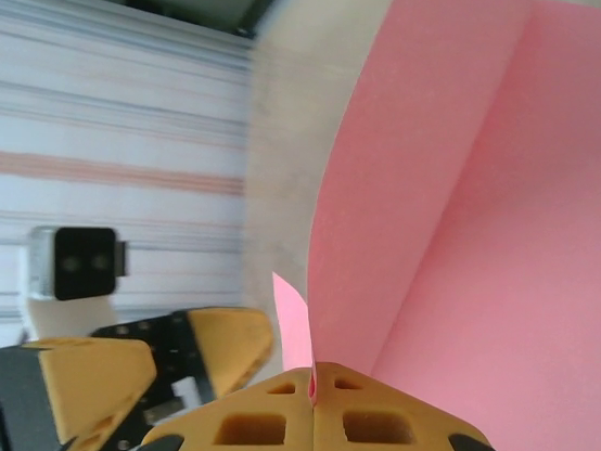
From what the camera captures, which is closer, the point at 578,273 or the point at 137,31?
the point at 578,273

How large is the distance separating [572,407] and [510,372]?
0.029m

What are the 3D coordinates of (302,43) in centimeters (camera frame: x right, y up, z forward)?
(0.2, 23.0, 54.2)

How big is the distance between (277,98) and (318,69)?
132mm

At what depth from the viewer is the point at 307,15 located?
533 millimetres

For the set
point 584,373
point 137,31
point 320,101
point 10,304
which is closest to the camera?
point 584,373

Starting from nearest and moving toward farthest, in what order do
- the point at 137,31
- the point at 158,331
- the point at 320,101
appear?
1. the point at 158,331
2. the point at 320,101
3. the point at 137,31

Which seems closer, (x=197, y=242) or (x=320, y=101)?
(x=320, y=101)

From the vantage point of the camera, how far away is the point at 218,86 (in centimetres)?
75.9

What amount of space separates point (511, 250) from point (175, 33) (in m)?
0.688

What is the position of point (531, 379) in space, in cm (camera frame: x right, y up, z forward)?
(11.0, -7.4, 19.8)

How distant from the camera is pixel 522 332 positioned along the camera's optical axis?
0.202 metres

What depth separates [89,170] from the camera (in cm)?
67.9

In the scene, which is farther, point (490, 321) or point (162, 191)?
point (162, 191)

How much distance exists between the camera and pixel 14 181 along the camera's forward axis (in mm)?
639

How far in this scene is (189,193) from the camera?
73.6 cm

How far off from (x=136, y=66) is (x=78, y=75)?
3.44 inches

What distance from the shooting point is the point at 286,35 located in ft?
1.944

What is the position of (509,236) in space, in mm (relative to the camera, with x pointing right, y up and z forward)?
(104, -6, 209)

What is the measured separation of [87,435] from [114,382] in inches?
0.87

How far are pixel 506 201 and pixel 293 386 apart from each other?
0.173 m

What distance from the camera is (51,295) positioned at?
232 mm

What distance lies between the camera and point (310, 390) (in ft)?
0.254
